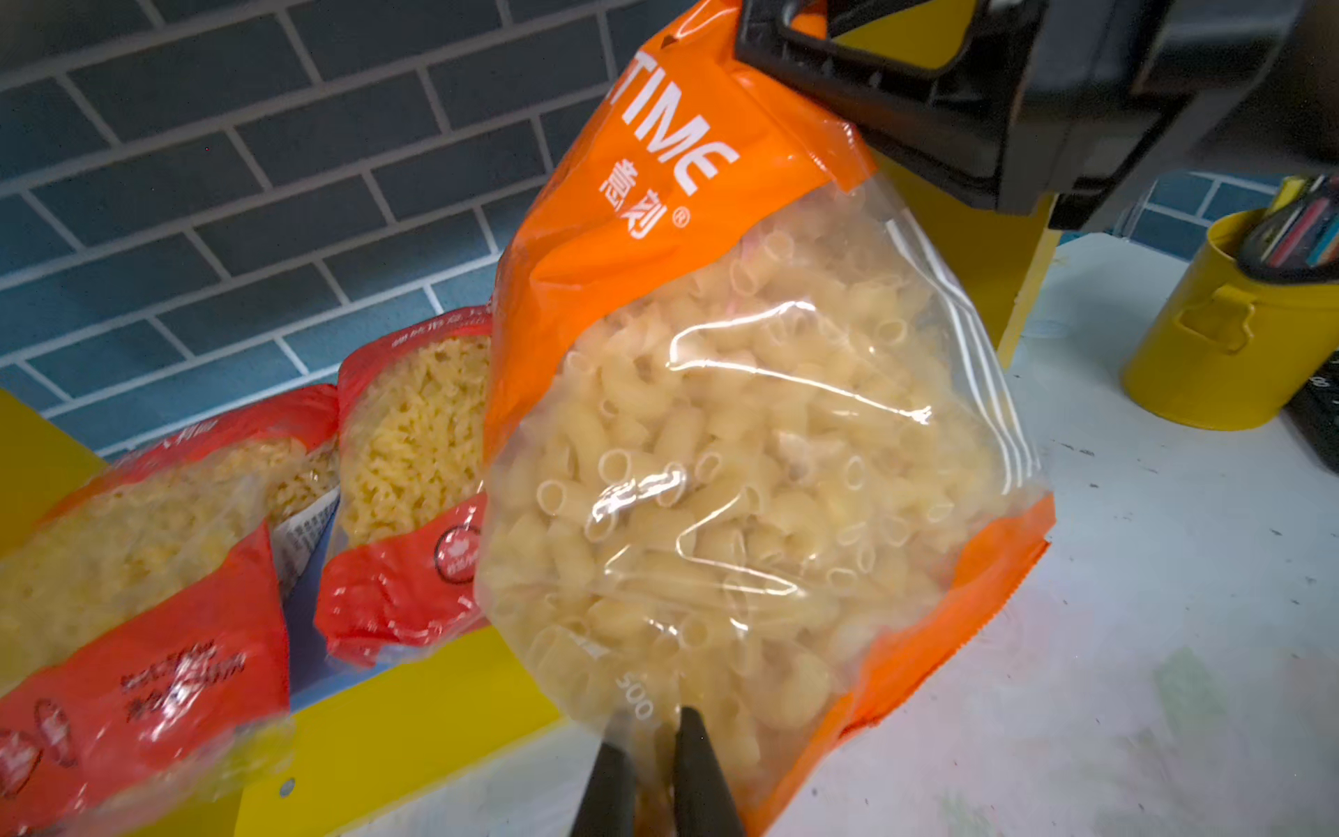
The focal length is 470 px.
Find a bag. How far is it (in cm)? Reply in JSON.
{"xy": [397, 577], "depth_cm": 20.1}
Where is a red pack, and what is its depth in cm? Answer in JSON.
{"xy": [114, 713], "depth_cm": 15.2}
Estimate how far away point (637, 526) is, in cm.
11.3
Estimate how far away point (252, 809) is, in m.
0.300
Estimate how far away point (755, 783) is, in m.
0.102
